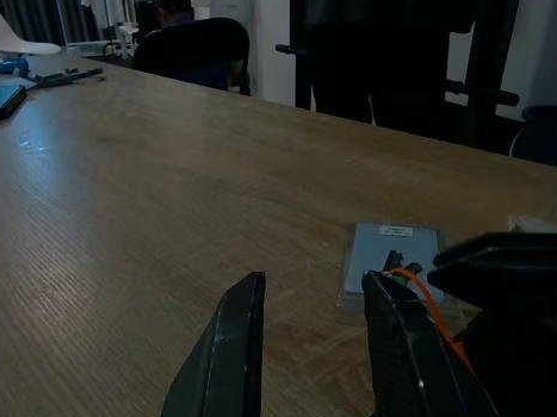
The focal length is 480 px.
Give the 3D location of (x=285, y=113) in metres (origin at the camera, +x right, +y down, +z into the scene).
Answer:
(0.010, -0.127, 0.656)

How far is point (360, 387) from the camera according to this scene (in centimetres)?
21.2

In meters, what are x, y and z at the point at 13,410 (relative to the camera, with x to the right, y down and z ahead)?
(-0.111, 0.085, 0.198)

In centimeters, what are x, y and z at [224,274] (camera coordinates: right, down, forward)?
(-3.3, 4.0, 29.5)

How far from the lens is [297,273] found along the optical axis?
297mm

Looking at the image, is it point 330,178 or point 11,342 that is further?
point 330,178

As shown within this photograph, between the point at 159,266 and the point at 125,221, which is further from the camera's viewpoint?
the point at 125,221

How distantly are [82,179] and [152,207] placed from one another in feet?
0.32

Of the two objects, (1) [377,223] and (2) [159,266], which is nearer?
(2) [159,266]

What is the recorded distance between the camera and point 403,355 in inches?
3.05

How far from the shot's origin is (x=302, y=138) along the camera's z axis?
1.816 ft

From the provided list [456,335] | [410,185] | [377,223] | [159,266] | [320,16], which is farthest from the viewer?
[320,16]

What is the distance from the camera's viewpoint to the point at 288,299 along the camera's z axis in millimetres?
272

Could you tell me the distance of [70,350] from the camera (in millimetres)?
230

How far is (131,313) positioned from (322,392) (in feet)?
0.37

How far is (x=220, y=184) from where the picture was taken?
1.401ft

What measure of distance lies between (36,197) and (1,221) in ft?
0.15

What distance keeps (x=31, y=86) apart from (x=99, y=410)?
77.1cm

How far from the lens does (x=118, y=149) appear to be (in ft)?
1.68

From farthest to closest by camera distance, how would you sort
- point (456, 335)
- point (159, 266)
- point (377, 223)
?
point (377, 223) > point (159, 266) > point (456, 335)

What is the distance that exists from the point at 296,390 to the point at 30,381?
11.9 centimetres

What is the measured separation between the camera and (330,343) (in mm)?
238
